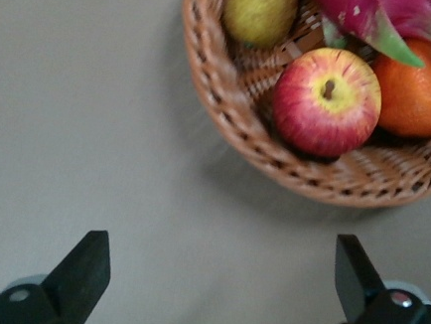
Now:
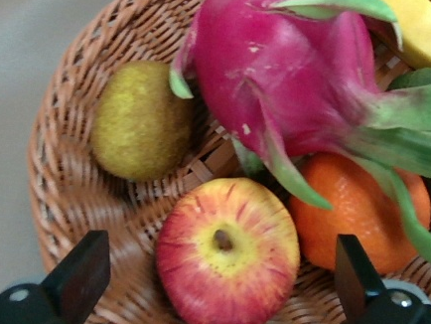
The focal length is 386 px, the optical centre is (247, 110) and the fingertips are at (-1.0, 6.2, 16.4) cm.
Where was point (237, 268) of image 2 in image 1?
[340, 108]
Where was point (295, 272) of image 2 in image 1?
[377, 118]
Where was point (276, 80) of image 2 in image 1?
out of view
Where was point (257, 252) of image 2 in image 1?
[355, 99]
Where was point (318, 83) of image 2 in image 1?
out of view
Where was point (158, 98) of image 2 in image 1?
out of view
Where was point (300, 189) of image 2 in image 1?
[401, 53]
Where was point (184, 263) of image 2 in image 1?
[302, 100]
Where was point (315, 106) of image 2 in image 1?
out of view
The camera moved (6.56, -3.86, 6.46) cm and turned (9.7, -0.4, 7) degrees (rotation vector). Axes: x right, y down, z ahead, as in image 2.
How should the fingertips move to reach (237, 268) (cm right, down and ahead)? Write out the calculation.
In image 1: (340, 108)
Lens distortion: small
Corrected for the turn = (340, 108) rotated by (-9.7, 0.4, -7) degrees = (347, 162)
Disparity in x = 347 - 237 = 110 px
Pixels from centre = 347 - 247 = 100 px
Depth = (focal length * move right - pixels from centre * move ahead) / disparity = (386 * 6.56 - 100 * 6.46) / 110 = (2532.16 - 646) / 110 = 1886.16 / 110 = 17.1 cm
Right of the camera = (x - centre x) * depth / focal length = (237 - 247) * 17.1 / 386 = -0.4 cm
Down from the camera = (y - centre y) * depth / focal length = (268 - 110) * 17.1 / 386 = 7.0 cm
Offset = (right, down, depth) - fingertips = (-0.4, 7.0, 17.1) - (-1.0, 6.2, 16.4) = (0.6, 0.8, 0.7) cm
Would closing now pinch that exact spot? maybe
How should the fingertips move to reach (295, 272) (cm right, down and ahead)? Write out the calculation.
In image 1: (377, 118)
Lens distortion: small
Corrected for the turn = (377, 118) rotated by (-9.7, 0.4, -7) degrees = (386, 168)
Disparity in y = 168 - 272 = -104 px
Pixels from centre = 168 - 110 = 58 px
Depth = (focal length * move down - pixels from centre * move ahead) / disparity = (386 * (-3.86) - 58 * 6.46) / (-104) = (-1489.96 - 374.68) / (-104) = -1864.64 / (-104) = 17.9 cm
Right of the camera = (x - centre x) * depth / focal length = (295 - 247) * 17.9 / 386 = 2.2 cm
Down from the camera = (y - centre y) * depth / focal length = (272 - 110) * 17.9 / 386 = 7.5 cm
Offset = (right, down, depth) - fingertips = (2.2, 7.5, 17.9) - (-1.0, 6.2, 16.4) = (3.2, 1.3, 1.5) cm
Would closing now pinch that exact spot? maybe
